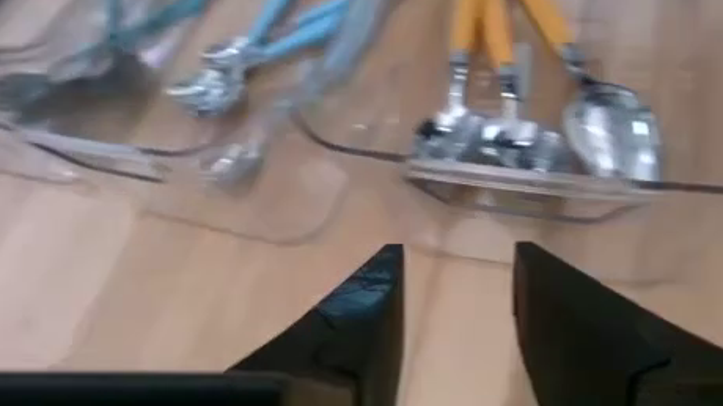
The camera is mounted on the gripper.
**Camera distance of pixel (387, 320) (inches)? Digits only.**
3.0

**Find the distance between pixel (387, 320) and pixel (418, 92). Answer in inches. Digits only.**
10.2

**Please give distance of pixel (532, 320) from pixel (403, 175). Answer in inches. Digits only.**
8.3

